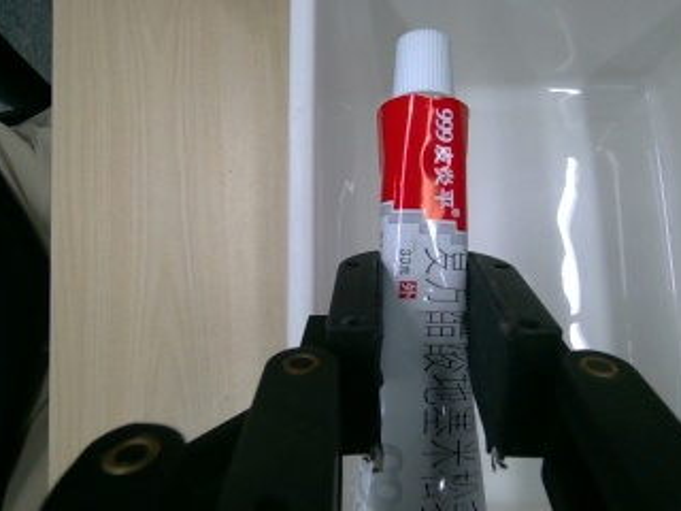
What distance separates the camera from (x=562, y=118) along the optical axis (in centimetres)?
24.5

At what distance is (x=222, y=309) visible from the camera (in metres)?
0.26

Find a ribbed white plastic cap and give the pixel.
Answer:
[422,58]

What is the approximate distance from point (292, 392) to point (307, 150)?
8.1 centimetres

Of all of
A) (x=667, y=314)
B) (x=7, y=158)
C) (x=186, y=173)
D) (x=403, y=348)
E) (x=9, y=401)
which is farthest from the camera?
(x=7, y=158)

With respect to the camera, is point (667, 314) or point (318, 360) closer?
point (318, 360)

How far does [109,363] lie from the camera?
0.27 m

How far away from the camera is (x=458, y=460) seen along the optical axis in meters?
0.08

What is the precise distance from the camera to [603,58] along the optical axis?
222 mm

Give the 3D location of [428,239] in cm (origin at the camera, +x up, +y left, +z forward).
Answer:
(0.3, -1.7, 8.7)

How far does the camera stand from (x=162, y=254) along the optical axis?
27.1 cm

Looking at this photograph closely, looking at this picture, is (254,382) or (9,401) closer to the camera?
(254,382)

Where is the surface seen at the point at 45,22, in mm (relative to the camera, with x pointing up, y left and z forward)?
(520, 655, 1078)

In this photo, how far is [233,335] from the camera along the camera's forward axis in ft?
0.85

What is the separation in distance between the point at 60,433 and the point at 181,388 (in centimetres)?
7.3

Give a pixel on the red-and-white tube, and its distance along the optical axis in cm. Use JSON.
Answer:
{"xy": [420, 192], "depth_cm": 9.0}

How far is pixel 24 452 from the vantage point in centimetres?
35.7

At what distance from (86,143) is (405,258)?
26.8cm
